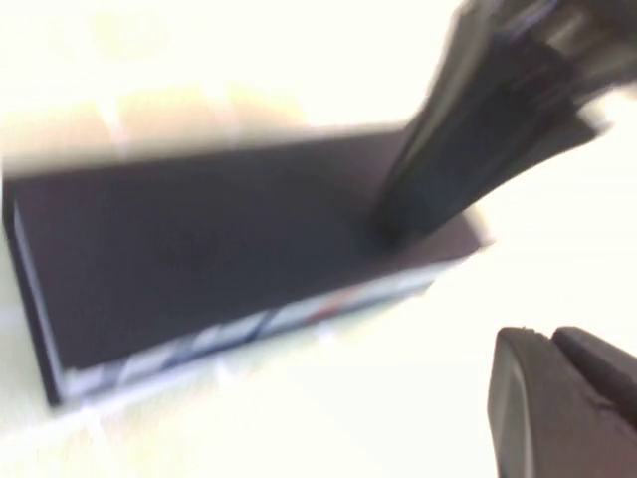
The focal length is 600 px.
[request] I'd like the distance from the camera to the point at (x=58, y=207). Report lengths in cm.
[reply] 14.9 cm.
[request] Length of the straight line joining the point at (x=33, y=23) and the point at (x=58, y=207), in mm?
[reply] 107 mm.
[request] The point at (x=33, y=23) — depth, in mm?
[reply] 220 mm.
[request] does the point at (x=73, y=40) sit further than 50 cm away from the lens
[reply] No.
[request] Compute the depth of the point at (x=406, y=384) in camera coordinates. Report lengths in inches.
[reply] 8.6 in.
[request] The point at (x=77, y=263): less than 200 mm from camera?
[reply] Yes.
